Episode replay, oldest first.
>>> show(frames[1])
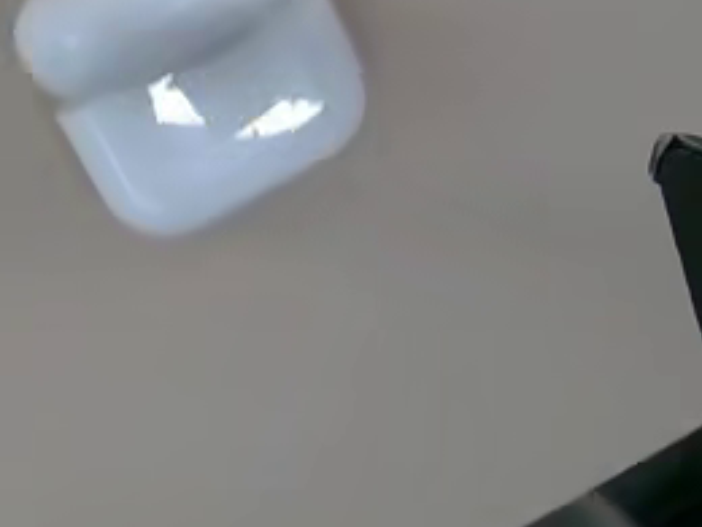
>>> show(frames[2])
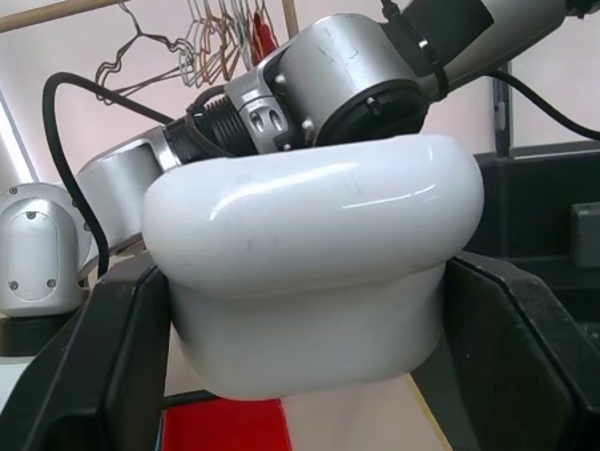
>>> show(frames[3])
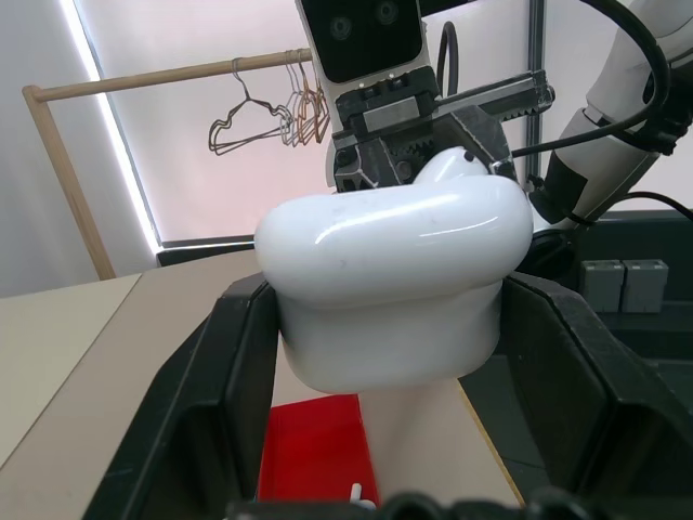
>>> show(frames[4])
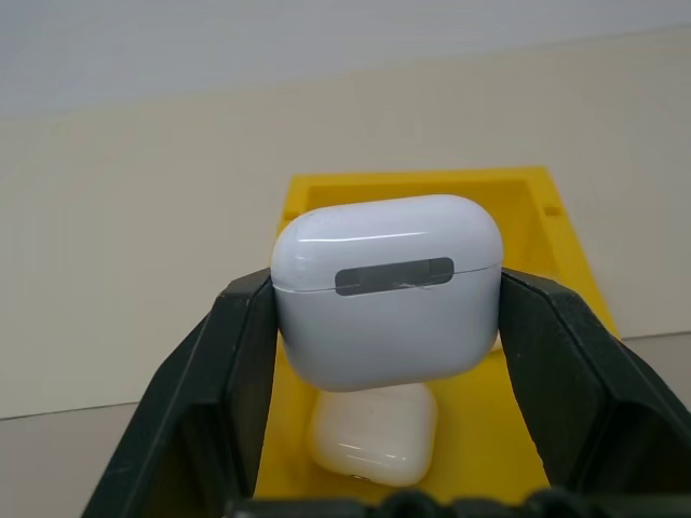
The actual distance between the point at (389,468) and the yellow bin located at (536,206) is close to 4.4 inches.
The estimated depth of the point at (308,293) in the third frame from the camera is 3.2 inches.
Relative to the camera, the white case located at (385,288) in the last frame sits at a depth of 3.4 inches.
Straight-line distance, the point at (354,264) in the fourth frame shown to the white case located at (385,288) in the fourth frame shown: 0.3 inches.
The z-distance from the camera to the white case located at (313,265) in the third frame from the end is 3.1 inches.
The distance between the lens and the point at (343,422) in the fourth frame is 6.1 inches.
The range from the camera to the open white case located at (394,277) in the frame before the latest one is 3.1 inches.
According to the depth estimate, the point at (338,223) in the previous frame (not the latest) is 3.1 inches from the camera.
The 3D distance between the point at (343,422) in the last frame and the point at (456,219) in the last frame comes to 3.8 inches.
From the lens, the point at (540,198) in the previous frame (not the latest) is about 13.6 inches away.
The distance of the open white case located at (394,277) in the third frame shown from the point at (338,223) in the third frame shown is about 0.6 inches.
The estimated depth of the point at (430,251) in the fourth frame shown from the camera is 3.4 inches.
